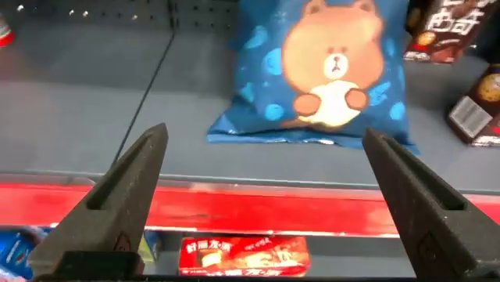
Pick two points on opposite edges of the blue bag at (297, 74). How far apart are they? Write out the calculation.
Real span: about 15.3 cm
Edges: (234, 74), (404, 74)
Span in pixels = 404 - 234 = 170 px
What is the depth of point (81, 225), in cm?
6.9
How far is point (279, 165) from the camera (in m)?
0.238
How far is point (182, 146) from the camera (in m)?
0.244
